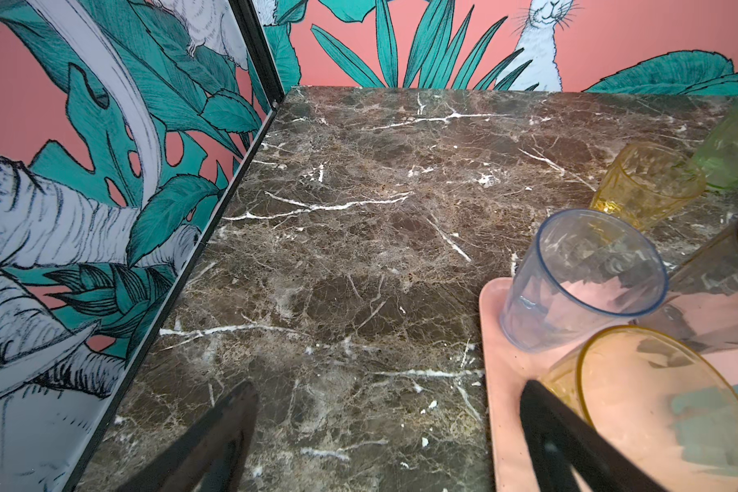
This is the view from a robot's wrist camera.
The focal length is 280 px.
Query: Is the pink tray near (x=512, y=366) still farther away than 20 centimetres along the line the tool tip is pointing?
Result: No.
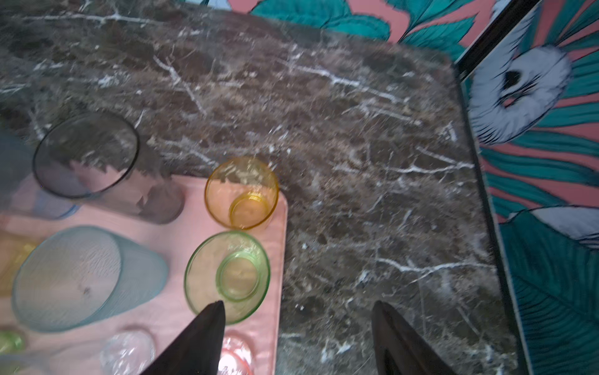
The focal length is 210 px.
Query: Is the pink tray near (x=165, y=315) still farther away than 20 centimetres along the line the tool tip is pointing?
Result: No.
